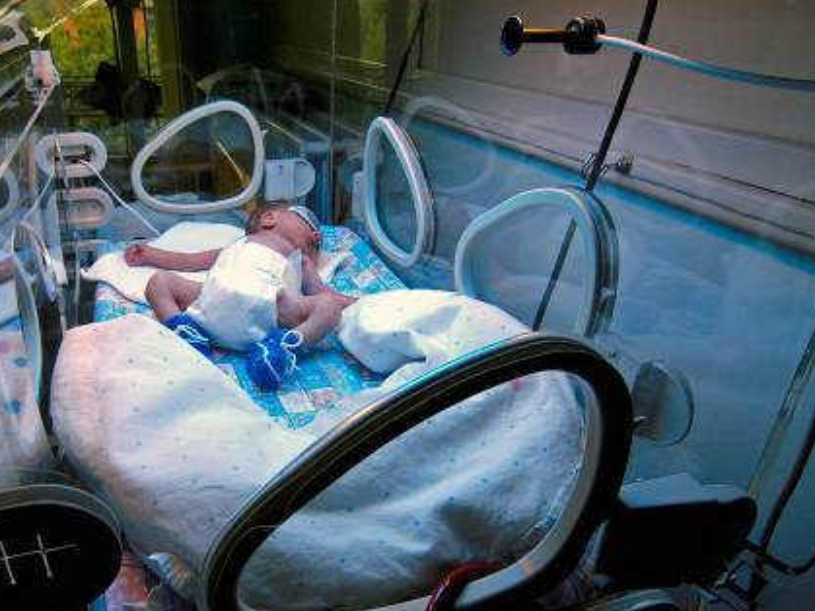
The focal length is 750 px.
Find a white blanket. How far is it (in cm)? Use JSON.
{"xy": [366, 512], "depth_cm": 60.7}
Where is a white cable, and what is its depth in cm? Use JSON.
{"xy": [759, 78], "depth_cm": 52.8}
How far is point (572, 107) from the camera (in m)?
0.851
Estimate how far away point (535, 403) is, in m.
0.654
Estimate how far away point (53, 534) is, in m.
0.435
